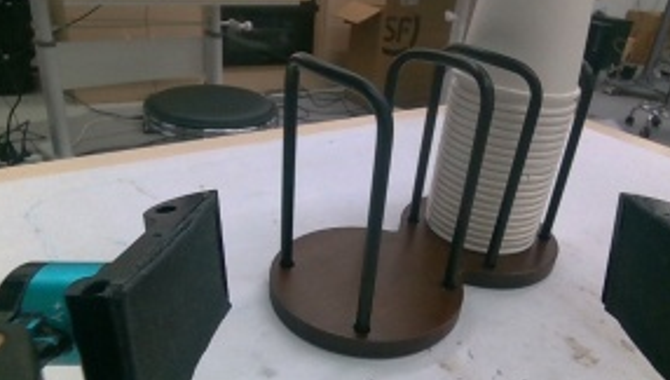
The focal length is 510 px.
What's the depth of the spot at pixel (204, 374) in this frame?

22.6 centimetres.

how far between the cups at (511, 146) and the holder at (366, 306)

12.6 centimetres.

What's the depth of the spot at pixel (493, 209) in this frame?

30.2 centimetres.

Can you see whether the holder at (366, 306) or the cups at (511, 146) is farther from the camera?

The cups.

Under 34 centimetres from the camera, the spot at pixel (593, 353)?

Yes.

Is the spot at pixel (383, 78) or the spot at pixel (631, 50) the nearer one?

The spot at pixel (383, 78).

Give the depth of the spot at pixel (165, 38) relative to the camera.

208.9 centimetres.

